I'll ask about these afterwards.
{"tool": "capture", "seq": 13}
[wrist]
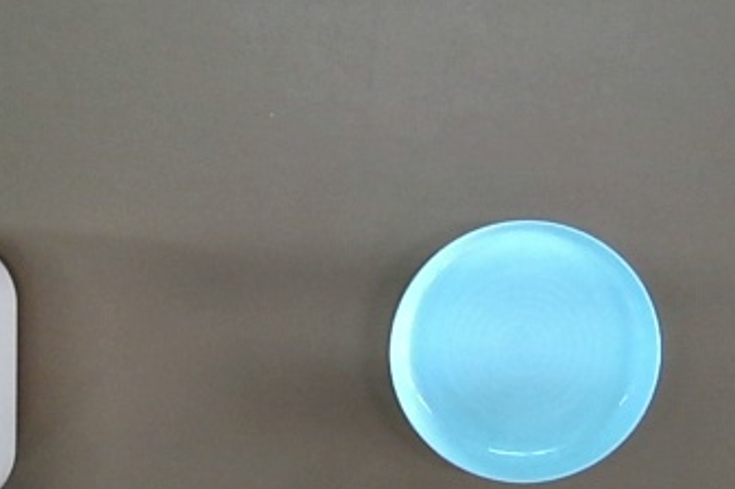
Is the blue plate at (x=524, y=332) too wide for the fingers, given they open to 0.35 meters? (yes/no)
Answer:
No.
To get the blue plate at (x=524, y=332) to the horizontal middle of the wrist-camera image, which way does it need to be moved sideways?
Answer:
Left.
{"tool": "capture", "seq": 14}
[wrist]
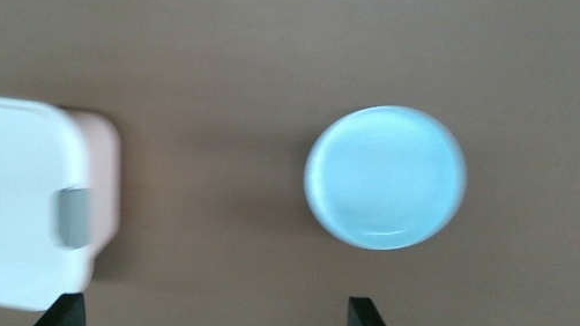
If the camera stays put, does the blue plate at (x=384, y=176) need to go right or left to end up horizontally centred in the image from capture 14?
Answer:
Left.
